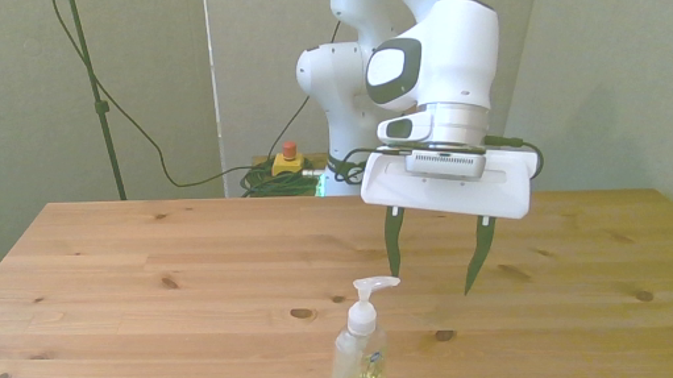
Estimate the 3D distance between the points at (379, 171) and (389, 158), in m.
0.020
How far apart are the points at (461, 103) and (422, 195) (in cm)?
11.5
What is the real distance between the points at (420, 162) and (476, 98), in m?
0.095
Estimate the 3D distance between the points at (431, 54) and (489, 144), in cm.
12.6
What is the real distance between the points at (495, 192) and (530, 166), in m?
0.047
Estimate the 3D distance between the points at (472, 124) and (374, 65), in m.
0.159
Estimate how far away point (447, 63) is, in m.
0.595
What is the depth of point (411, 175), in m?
0.636
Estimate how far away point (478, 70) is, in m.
0.590
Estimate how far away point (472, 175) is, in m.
0.615
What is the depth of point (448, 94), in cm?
59.6
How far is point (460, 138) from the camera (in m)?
0.594
